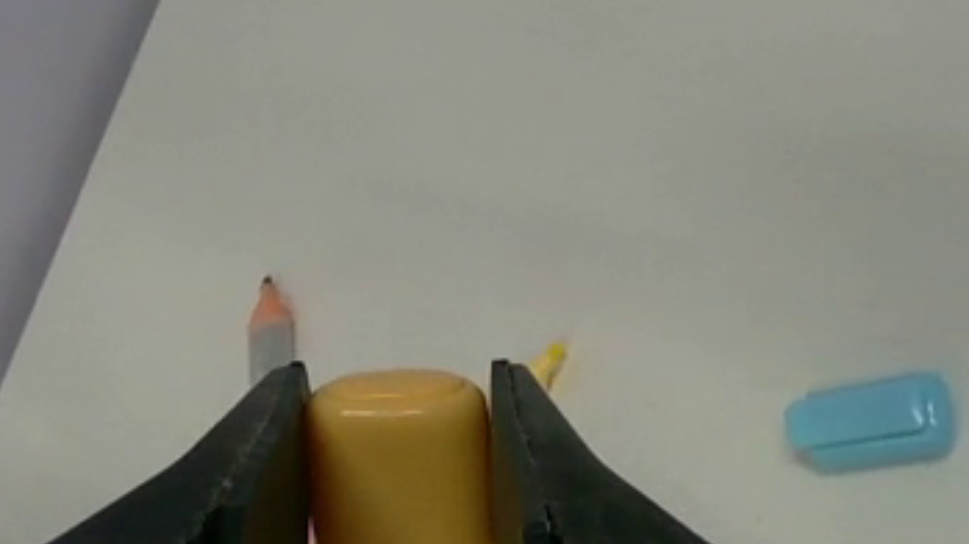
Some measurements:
Query: Estimate the blue cap at (870, 420)'s real width, not how big it looks in the image. Measure in mm.
Result: 25
Query: So how long's the blue cap at (870, 420) (mm)?
Result: 46
Query: Estimate, in the real 3D scene, the distance from the orange cap at (398, 523) to the blue cap at (870, 420). Measure in mm.
Result: 218
